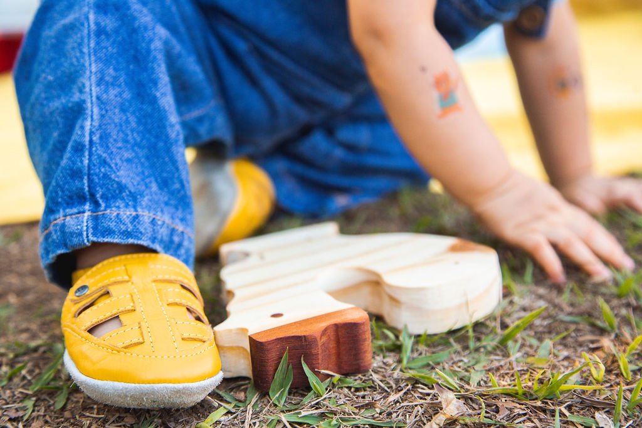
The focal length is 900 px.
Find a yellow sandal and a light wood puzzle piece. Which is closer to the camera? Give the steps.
Yellow sandal: pixel (143, 337), depth: about 37.0 cm
Light wood puzzle piece: pixel (339, 296), depth: about 45.2 cm
Compare the depths: 37.0 < 45.2
Answer: yellow sandal
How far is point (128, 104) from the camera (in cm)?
42.7
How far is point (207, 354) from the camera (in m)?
0.372
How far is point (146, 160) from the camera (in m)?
0.424
